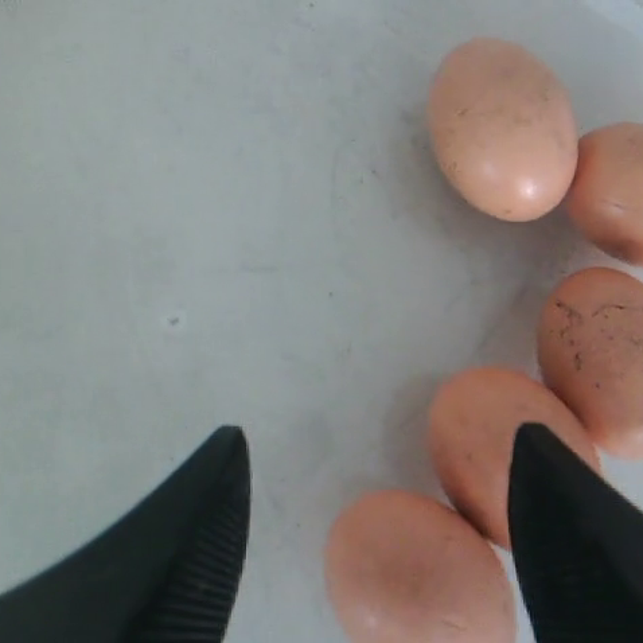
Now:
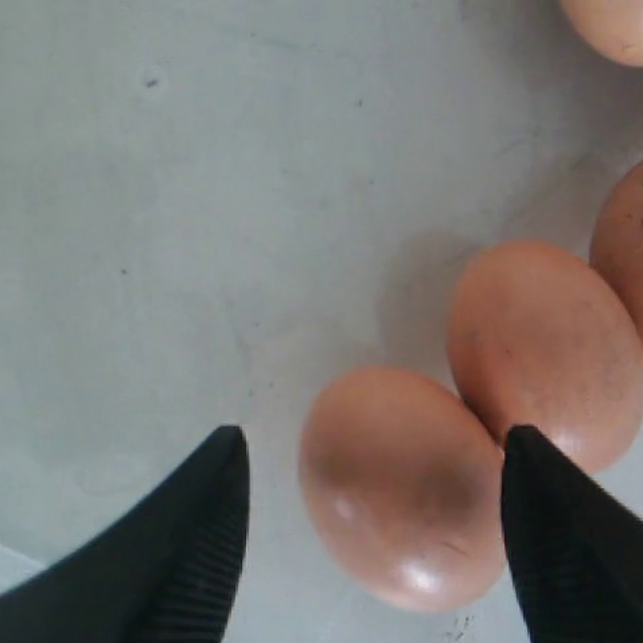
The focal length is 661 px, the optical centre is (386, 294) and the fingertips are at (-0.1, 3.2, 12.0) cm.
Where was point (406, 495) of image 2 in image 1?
[414, 588]
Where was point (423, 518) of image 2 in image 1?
[428, 605]
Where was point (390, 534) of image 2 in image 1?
[402, 621]
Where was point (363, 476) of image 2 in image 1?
[377, 578]
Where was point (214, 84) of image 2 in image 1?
[219, 309]
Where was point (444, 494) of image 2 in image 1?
[445, 583]
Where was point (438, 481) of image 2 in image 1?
[438, 574]
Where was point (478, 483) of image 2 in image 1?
[470, 570]
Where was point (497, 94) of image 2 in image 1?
[434, 264]
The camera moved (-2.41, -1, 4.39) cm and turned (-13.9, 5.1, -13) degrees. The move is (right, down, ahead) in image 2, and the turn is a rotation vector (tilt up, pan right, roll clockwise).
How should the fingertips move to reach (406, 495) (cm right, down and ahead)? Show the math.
In image 1: (414, 588)
Lens distortion: small
Corrected for the turn = (414, 588) rotated by (13.9, -5.1, 13) degrees = (310, 406)
Parallax in x = 310 - 406 = -96 px
Pixels from centre = 310 - 386 = -76 px
Depth = (focal length * move right - pixels from centre * move ahead) / parallax = (661 * (-2.41) - (-76) * 4.39) / (-96) = (-1593.01 - (-333.64)) / (-96) = -1259.37 / (-96) = 13.1 cm
Right of the camera = (x - centre x) * depth / focal length = (406 - 386) * 13.1 / 661 = 0.4 cm
Down from the camera = (y - centre y) * depth / focal length = (495 - 294) * 13.1 / 661 = 4.0 cm
Offset = (right, down, depth) - fingertips = (0.4, 4.0, 13.1) - (-0.1, 3.2, 12.0) = (0.5, 0.8, 1.1) cm
Between the fingers? maybe
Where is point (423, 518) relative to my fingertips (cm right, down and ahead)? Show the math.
In image 1: (428, 605)
Lens distortion: small
Corrected for the turn = (428, 605) rotated by (13.9, -5.1, 13) degrees = (320, 423)
Parallax in x = 320 - 423 = -103 px
Pixels from centre = 320 - 386 = -66 px
Depth = (focal length * move right - pixels from centre * move ahead) / parallax = (661 * (-2.41) - (-66) * 4.39) / (-103) = (-1593.01 - (-289.74)) / (-103) = -1303.27 / (-103) = 12.7 cm
Right of the camera = (x - centre x) * depth / focal length = (423 - 386) * 12.7 / 661 = 0.7 cm
Down from the camera = (y - centre y) * depth / focal length = (518 - 294) * 12.7 / 661 = 4.3 cm
Offset = (right, down, depth) - fingertips = (0.7, 4.3, 12.7) - (-0.1, 3.2, 12.0) = (0.8, 1.1, 0.7) cm
Between the fingers? maybe
